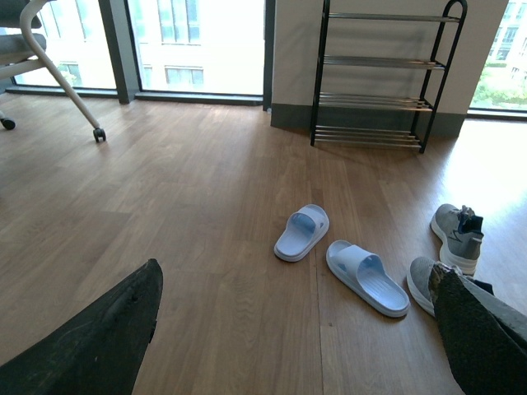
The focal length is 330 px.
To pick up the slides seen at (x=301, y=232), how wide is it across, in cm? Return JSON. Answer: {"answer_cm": 9.9}
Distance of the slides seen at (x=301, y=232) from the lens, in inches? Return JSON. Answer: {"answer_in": 33.6}
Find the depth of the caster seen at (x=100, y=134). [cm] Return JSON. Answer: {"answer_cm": 149.6}
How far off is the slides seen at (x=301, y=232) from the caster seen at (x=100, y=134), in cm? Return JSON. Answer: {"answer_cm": 113.2}
